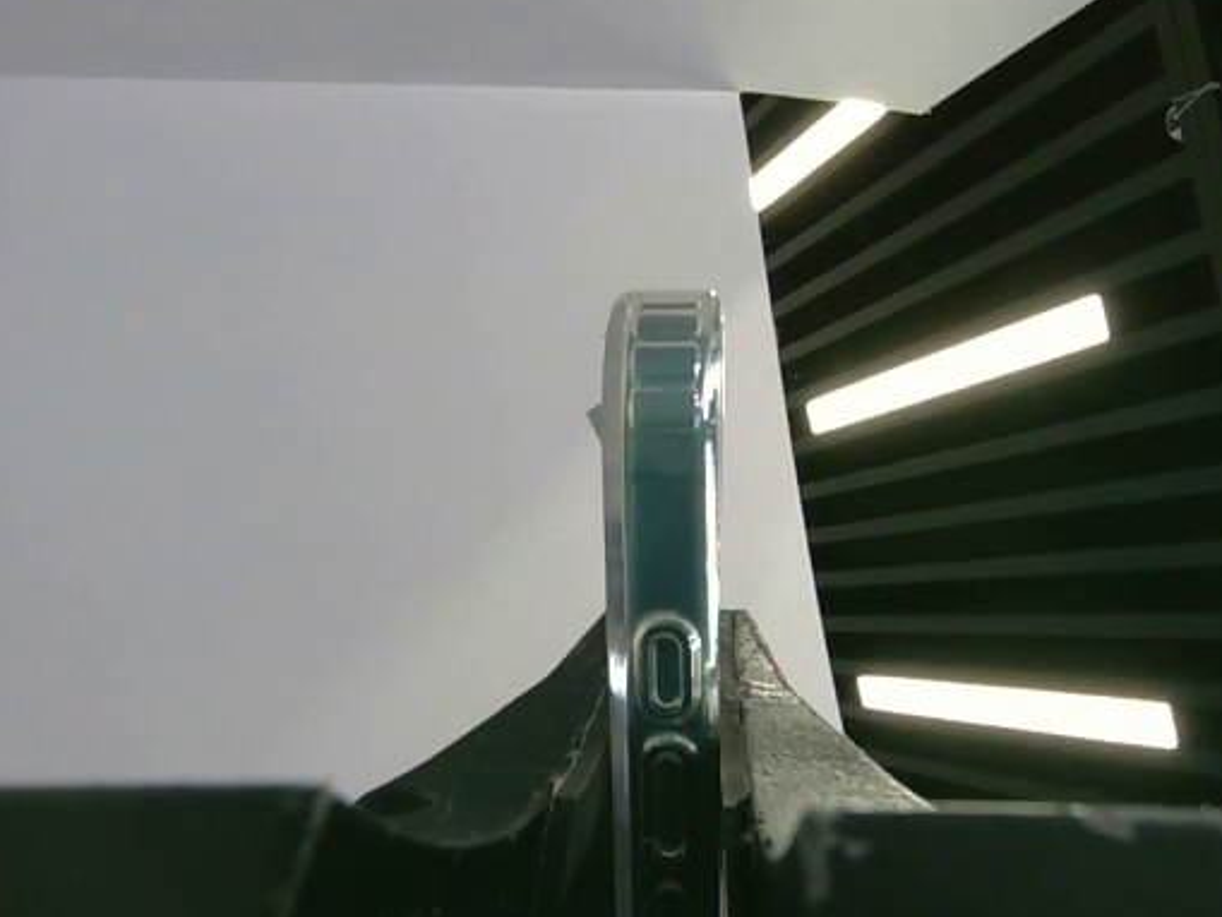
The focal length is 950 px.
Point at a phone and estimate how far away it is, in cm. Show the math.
Pixel: (663, 358)
Edges: (611, 686), (716, 686)
Apparent size = 716 - 611 = 105 px
True size ≈ 1.0 cm
Depth = focal length * true size / apparent size = 950 * 1.0 / 105 = 9.0 cm
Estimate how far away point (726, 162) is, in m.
1.045
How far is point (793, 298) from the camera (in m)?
3.086
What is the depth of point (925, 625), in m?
2.849
